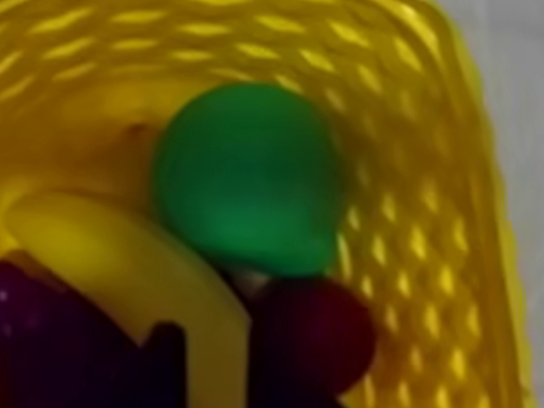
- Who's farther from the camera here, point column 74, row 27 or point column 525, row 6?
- Point column 525, row 6.
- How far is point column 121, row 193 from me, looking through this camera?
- About 257 millimetres.
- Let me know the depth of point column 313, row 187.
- About 230 millimetres.
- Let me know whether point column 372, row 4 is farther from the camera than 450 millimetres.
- Nope.
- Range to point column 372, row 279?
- About 258 millimetres.
